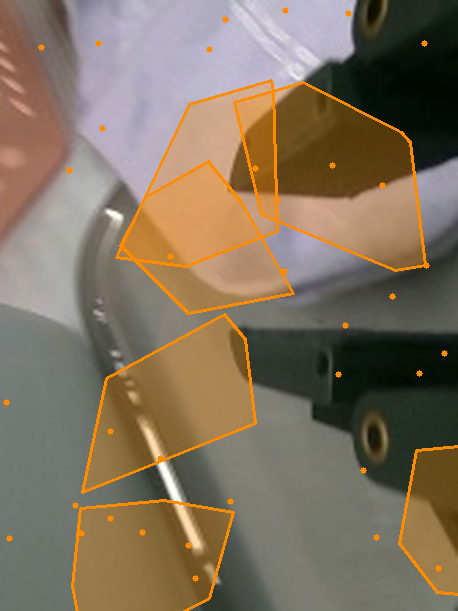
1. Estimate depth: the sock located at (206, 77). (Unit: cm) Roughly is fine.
19 cm
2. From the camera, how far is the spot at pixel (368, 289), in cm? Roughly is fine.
15 cm
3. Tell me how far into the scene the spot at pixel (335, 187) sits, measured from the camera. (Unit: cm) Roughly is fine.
10 cm
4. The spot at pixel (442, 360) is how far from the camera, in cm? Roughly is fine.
8 cm
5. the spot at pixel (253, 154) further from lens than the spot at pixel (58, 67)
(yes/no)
no
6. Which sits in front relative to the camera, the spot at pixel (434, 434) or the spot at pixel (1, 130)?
the spot at pixel (434, 434)
